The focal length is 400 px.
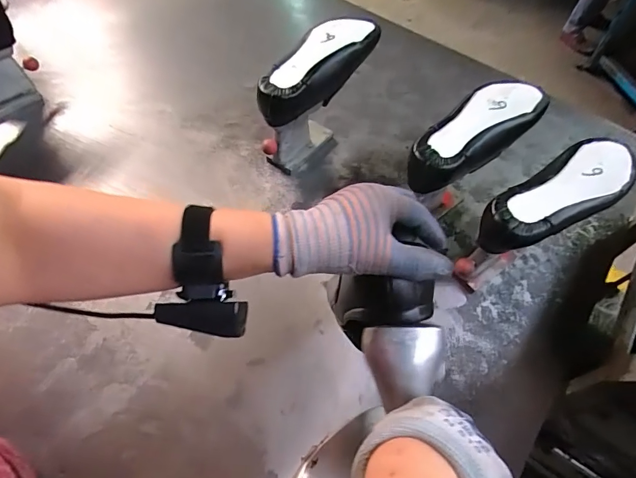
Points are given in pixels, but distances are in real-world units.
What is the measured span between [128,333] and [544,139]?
860 millimetres

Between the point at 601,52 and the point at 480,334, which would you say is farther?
the point at 601,52

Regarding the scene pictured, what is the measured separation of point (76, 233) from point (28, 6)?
117.0cm

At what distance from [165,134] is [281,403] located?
0.56m

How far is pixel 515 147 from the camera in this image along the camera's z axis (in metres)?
0.84

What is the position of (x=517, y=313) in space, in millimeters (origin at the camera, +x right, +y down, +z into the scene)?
(316, 117, 636)

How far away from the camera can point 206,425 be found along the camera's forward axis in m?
0.51

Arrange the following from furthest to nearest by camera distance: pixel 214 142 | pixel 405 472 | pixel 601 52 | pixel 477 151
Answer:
1. pixel 601 52
2. pixel 214 142
3. pixel 477 151
4. pixel 405 472

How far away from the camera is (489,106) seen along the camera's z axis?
0.61m

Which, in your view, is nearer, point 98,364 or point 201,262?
point 201,262

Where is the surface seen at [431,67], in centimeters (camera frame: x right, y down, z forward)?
(29.3, -44.4, 104.2)

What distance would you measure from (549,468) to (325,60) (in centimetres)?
85.5

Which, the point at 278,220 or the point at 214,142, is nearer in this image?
the point at 278,220

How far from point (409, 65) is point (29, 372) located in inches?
38.98

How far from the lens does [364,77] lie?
935 mm

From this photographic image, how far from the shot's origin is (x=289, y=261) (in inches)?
12.05

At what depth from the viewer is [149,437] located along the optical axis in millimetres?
493

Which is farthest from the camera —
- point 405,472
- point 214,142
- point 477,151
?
point 214,142

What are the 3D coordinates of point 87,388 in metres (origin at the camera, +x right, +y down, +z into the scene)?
(-0.300, 0.194, 0.522)

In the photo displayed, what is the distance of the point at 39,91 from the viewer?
0.80 metres

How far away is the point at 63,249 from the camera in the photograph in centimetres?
27.8

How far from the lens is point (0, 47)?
70.6 centimetres

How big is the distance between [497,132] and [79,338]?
0.68m
